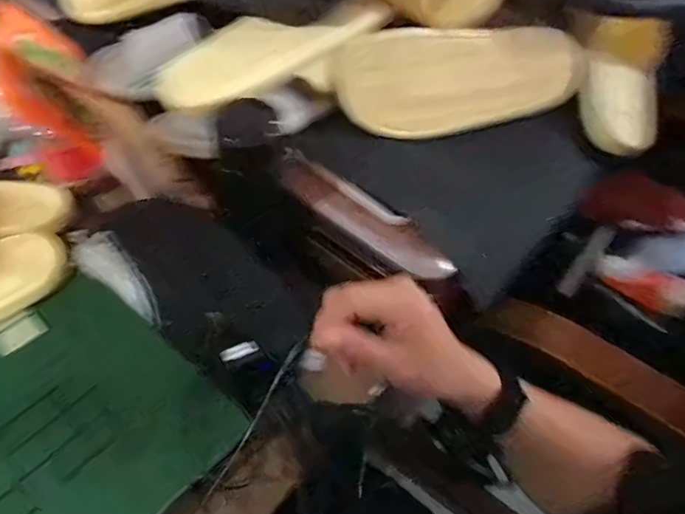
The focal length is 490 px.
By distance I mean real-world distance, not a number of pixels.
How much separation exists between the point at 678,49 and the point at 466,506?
598mm

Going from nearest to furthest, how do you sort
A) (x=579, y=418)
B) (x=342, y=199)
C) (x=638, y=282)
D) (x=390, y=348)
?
(x=390, y=348)
(x=579, y=418)
(x=342, y=199)
(x=638, y=282)

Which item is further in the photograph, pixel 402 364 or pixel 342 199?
pixel 342 199

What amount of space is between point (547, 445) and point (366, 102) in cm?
35.9

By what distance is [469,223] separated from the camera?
2.696 feet

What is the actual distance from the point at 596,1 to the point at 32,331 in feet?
2.187

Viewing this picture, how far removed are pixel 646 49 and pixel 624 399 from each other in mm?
449

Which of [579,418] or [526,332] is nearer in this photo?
[579,418]

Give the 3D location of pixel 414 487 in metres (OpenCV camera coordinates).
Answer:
(0.063, 0.207, 0.448)

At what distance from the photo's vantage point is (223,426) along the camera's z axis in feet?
1.421

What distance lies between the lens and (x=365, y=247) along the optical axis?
47.9 cm

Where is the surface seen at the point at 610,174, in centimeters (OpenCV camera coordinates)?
(43.8, -13.6, 85.2)

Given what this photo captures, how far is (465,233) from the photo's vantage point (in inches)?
32.60

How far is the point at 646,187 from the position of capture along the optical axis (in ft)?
2.705

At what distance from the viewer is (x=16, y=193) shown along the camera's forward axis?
0.549 meters

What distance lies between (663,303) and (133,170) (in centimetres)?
71.0

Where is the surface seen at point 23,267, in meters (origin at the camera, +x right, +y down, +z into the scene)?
(-0.348, 0.012, 0.502)

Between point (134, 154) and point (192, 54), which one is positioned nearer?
point (192, 54)

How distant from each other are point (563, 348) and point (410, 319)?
328 millimetres

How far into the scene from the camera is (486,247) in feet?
2.675

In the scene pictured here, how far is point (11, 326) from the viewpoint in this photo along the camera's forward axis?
474mm

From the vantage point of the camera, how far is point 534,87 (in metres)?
0.527

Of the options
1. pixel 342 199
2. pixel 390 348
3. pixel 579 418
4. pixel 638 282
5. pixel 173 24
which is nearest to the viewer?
pixel 390 348
